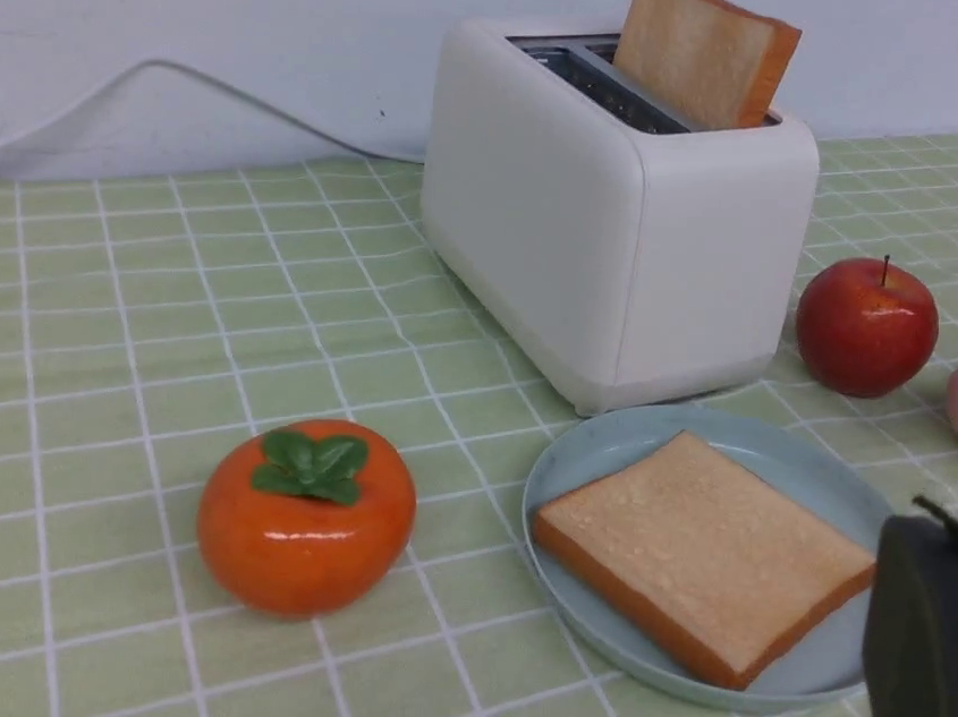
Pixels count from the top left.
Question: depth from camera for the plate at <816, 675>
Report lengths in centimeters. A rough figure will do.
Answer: 43 cm

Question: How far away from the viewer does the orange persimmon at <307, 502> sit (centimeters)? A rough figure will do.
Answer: 40 cm

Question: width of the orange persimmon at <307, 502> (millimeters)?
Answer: 88 mm

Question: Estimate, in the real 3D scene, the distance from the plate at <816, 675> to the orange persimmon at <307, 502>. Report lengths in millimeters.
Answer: 224 mm

